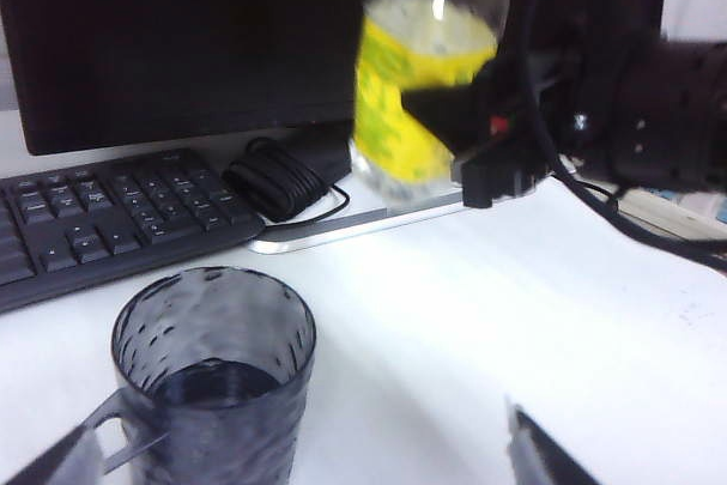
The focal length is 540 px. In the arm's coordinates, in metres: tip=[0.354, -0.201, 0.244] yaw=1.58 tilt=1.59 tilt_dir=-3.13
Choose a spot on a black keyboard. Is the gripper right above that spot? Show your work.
Black keyboard: pixel (44, 235)
Going straight down, the gripper lands: below the picture
Error right in the picture ≈ -0.177 m
Error up in the picture ≈ 0.236 m
Picture right, in the arm's axes = (cos(yaw), sin(yaw)) = (cos(1.58), sin(1.58)) = (-0.009, 1.000)
Picture up, in the arm's axes = (-sin(yaw), cos(yaw)) = (-1.000, -0.009)
Move = error right × picture right + error up × picture up = -0.177 × (-0.009, 1.000) + 0.236 × (-1.000, -0.009) = (-0.234, -0.179) m
Target = tip + move = (0.354, -0.201) + (-0.234, -0.179) = (0.120, -0.380) m
Length of the move = √((-0.234)² + (-0.179)²) = 0.295 m
Lined up (within 0.02 m)? 0.295 ≥ 0.02, so no
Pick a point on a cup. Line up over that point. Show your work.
Cup: pixel (214, 343)
Going straight down, the gripper lands: below the picture
Error right in the picture ≈ -0.046 m
Error up in the picture ≈ 0.133 m
Picture right, in the arm's axes = (cos(yaw), sin(yaw)) = (cos(1.58), sin(1.58)) = (-0.009, 1.000)
Picture up, in the arm's axes = (-sin(yaw), cos(yaw)) = (-1.000, -0.009)
Move = error right × picture right + error up × picture up = -0.046 × (-0.009, 1.000) + 0.133 × (-1.000, -0.009) = (-0.133, -0.047) m
Target = tip + move = (0.354, -0.201) + (-0.133, -0.047) = (0.221, -0.248) m
Length of the move = √((-0.133)² + (-0.047)²) = 0.141 m
Already lined up (within 0.02 m)? 0.141 ≥ 0.02, so no
